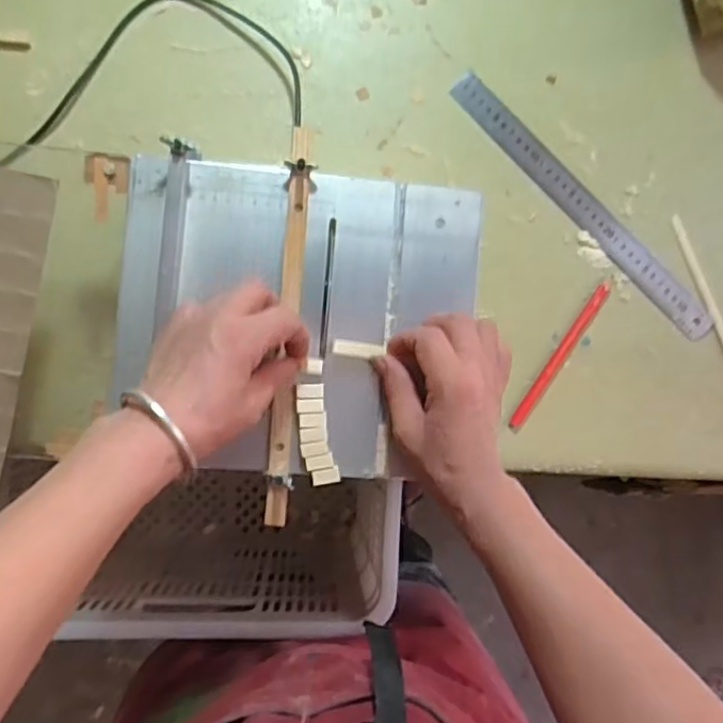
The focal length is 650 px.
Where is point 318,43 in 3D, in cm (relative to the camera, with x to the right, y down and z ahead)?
(-3.9, -29.0, 59.4)

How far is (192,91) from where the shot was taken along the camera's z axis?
0.579 meters

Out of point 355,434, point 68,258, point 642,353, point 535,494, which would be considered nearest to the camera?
point 355,434

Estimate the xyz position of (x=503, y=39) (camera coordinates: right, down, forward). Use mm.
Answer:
(133, -301, 611)

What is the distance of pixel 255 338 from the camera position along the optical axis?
0.414m

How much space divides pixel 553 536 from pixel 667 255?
33.7 cm

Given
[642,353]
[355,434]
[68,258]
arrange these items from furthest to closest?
[642,353], [68,258], [355,434]

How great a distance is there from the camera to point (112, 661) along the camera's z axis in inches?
49.13

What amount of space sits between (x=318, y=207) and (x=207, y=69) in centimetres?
19.5

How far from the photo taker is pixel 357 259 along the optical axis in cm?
50.0

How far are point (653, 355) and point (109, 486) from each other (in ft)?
1.646

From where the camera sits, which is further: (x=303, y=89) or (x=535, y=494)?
(x=535, y=494)

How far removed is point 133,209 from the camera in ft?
1.590

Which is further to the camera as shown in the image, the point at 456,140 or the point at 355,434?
the point at 456,140

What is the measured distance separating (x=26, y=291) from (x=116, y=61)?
0.785ft

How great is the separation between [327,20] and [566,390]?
15.98 inches

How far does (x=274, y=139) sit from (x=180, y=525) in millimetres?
612

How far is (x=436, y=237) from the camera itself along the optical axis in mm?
506

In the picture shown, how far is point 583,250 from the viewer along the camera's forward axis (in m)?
0.612

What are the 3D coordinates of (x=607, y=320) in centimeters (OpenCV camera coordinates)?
(23.2, -3.9, 61.5)

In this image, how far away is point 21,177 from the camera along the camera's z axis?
0.476m

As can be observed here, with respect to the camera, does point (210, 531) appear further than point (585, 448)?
Yes

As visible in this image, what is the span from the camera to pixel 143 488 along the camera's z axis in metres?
0.366
